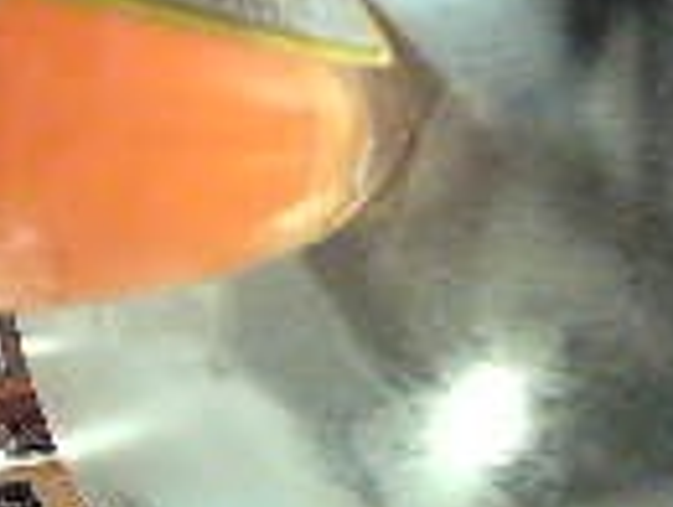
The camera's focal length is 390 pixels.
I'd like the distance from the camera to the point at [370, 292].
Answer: Somewhere near 73mm.
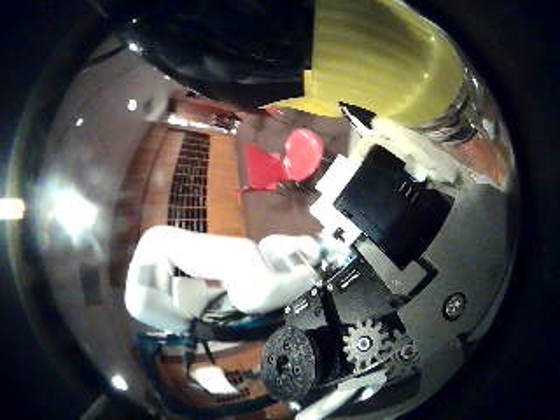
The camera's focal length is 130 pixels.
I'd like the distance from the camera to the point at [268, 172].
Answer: Somewhere near 1108mm.
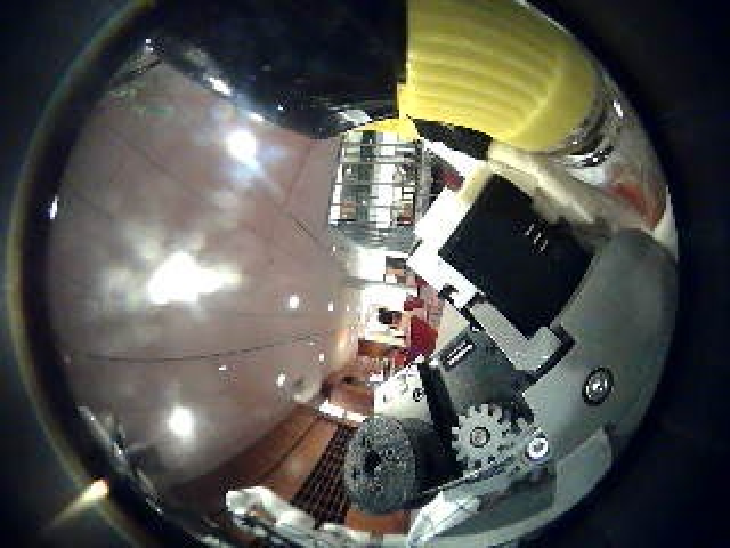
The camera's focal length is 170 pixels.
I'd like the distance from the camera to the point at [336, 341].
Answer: Somewhere near 5477mm.
